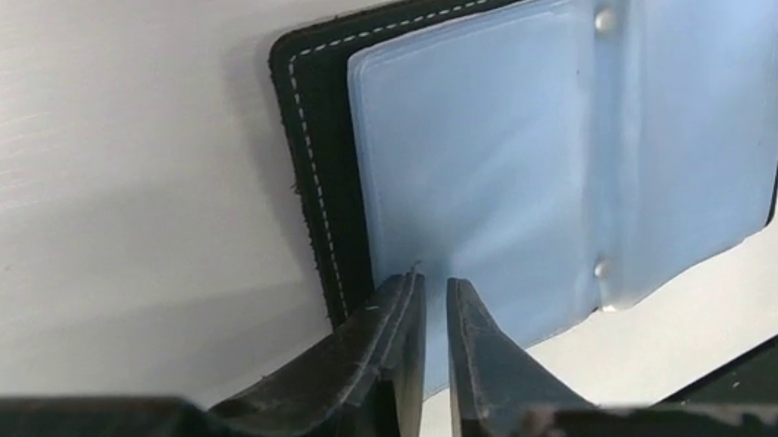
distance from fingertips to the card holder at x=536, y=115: 47 millimeters
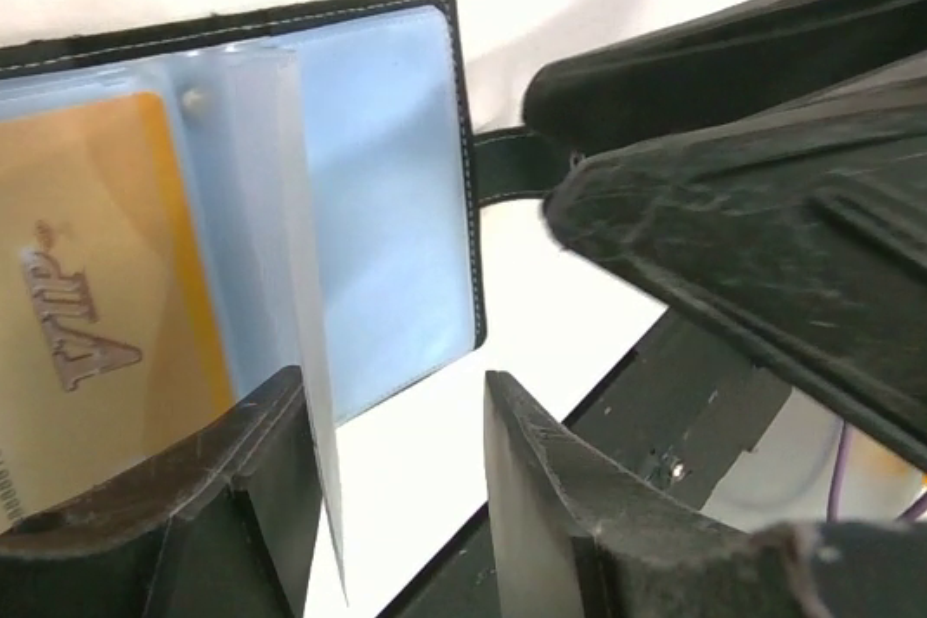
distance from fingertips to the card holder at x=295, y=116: 61 millimeters
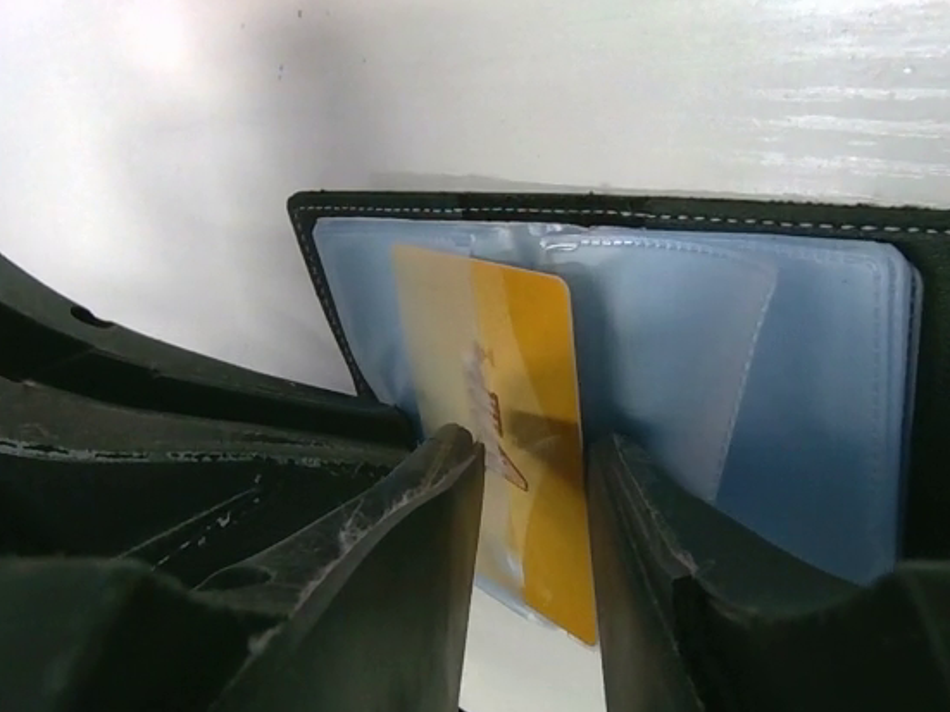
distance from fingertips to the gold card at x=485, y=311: 29 millimeters
